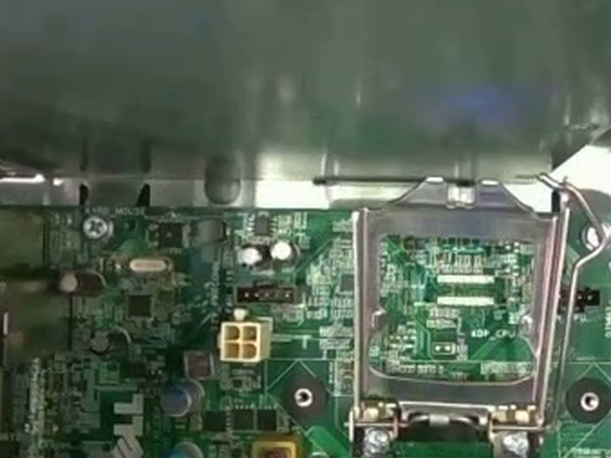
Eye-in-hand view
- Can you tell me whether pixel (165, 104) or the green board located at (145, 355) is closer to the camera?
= pixel (165, 104)
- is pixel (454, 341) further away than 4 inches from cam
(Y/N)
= Y
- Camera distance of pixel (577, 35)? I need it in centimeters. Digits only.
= 7.5
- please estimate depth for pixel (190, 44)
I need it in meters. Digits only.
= 0.086
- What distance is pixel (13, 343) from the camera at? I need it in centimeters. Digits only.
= 17.4
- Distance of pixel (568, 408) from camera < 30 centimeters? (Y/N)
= Y
